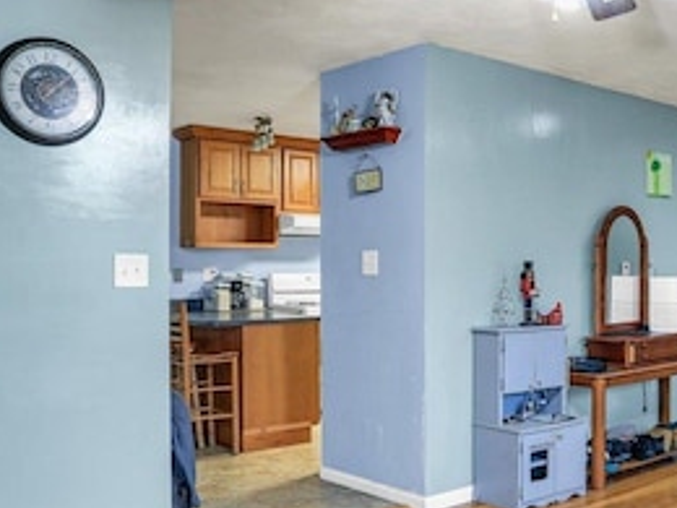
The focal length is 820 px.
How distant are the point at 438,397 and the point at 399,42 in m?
1.81

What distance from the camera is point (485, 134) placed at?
14.6 feet

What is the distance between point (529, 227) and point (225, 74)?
205 centimetres

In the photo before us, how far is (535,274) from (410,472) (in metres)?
1.32

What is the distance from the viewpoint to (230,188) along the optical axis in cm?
743

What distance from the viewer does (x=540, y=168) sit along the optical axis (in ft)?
15.4

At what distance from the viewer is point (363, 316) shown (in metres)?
4.62

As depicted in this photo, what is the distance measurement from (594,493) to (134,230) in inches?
108

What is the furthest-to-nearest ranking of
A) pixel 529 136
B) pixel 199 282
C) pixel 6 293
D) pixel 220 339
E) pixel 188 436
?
1. pixel 199 282
2. pixel 220 339
3. pixel 529 136
4. pixel 188 436
5. pixel 6 293

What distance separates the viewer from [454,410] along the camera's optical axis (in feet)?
14.1

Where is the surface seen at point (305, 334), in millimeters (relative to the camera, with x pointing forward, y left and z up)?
(6256, 200, -596)

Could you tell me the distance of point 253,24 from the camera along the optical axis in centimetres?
413

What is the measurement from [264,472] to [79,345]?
219 cm

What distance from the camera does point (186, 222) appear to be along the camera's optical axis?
24.5 ft

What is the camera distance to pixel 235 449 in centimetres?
590

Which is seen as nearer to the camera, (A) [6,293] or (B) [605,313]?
(A) [6,293]

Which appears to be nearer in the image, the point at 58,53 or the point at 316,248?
the point at 58,53

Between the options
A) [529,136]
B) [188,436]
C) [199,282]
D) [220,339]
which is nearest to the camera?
[188,436]

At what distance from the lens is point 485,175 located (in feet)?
14.6

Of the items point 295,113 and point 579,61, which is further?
point 295,113

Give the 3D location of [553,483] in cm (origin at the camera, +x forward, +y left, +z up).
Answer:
(420, -113, -121)

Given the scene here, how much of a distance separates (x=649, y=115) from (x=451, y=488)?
113 inches

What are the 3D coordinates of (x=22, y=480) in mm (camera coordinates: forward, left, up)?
(3243, 1081, -811)
